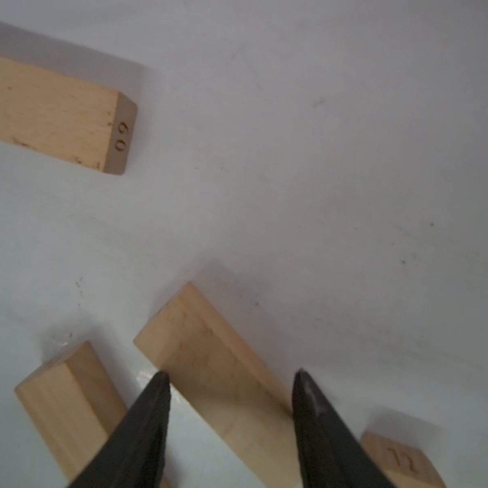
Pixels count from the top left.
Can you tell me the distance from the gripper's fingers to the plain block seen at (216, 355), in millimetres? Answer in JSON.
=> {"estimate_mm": 11}
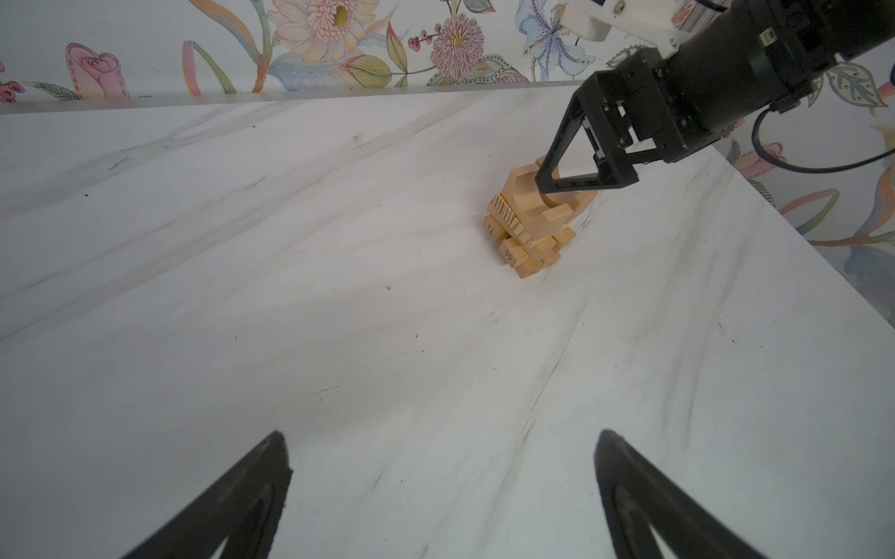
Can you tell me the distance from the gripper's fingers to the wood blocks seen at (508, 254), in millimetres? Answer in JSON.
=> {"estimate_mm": 247}
